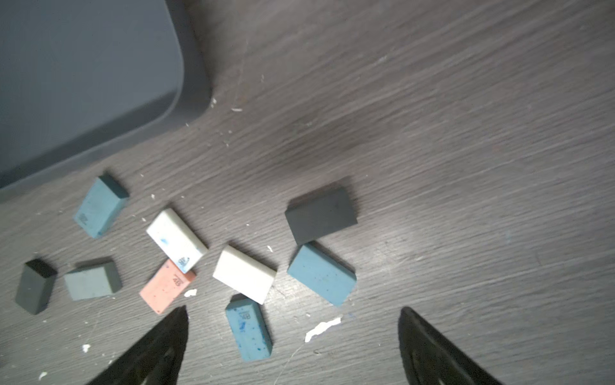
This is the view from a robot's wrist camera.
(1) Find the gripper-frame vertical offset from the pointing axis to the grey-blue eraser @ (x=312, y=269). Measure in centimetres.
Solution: 2.6 down
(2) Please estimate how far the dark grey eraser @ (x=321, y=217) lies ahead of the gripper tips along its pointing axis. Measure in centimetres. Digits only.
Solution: 6.4
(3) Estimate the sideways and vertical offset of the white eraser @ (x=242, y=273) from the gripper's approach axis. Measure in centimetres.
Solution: 4.3 left / 3.6 down
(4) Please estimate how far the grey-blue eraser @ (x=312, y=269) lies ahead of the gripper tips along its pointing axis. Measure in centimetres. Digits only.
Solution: 5.3
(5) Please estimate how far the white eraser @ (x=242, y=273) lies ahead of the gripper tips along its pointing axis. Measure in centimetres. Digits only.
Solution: 5.9
